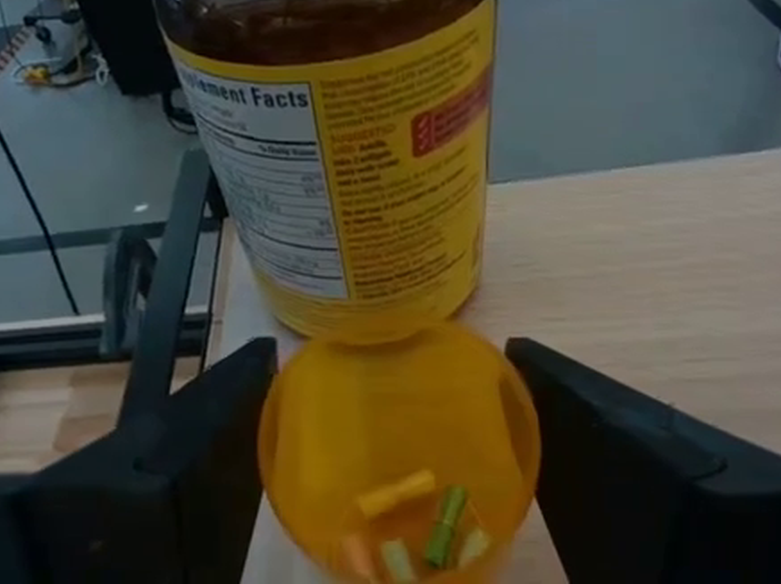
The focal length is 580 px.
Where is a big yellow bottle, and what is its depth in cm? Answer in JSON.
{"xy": [329, 33], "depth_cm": 10.2}
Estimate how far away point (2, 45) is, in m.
2.990
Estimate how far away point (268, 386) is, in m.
0.099
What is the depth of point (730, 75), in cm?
192.5
